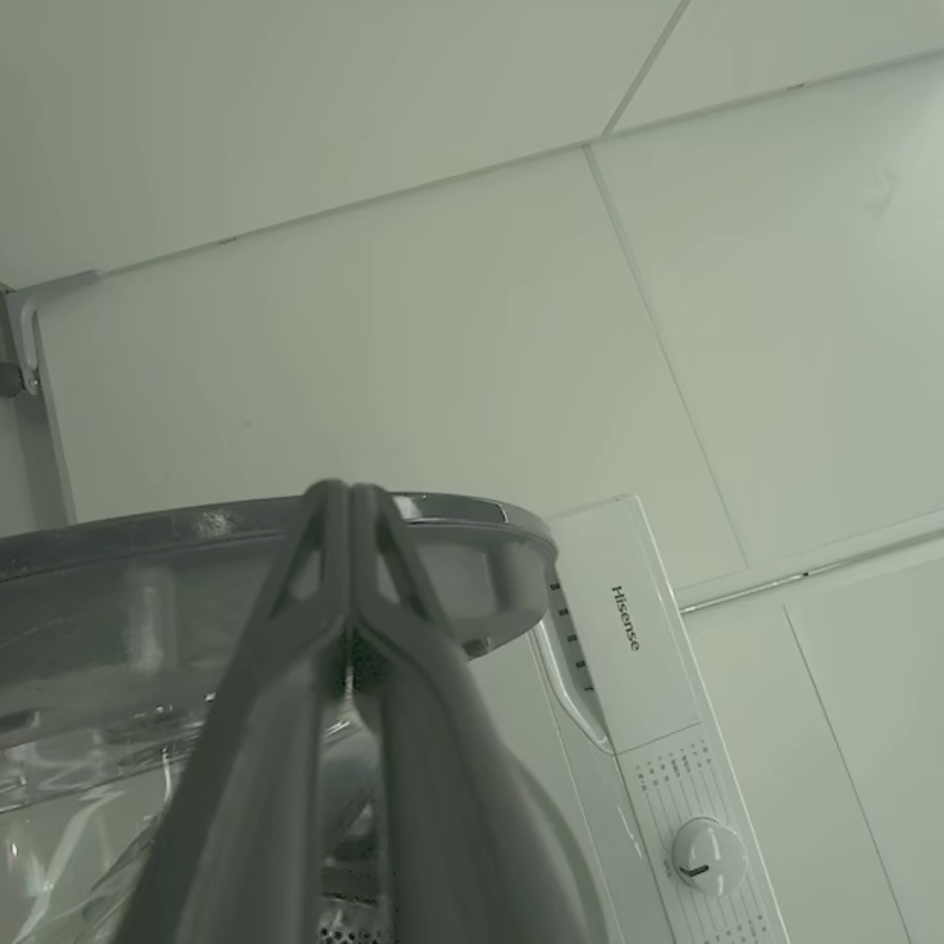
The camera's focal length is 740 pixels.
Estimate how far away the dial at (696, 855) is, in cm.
57.0
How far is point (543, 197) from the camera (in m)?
1.244
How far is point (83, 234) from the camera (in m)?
1.106
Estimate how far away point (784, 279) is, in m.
1.195
